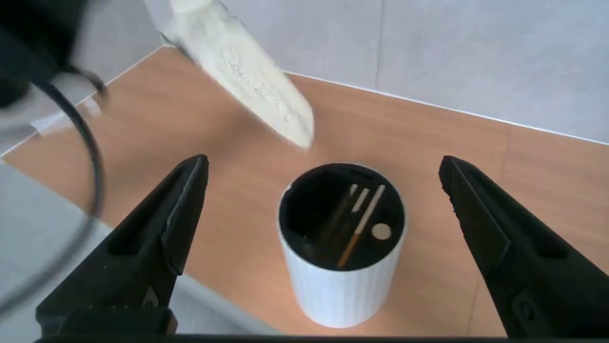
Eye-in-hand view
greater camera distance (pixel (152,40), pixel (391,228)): Pixel (152,40)
